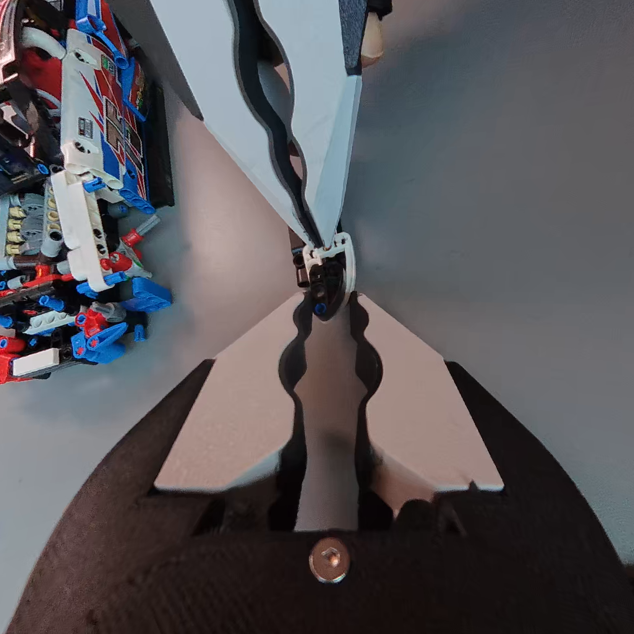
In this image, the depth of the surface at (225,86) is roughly 4.8 inches.
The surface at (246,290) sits 7.2 inches from the camera.
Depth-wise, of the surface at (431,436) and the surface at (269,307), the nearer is the surface at (431,436).
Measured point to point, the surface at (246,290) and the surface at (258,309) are 0.5 inches apart.
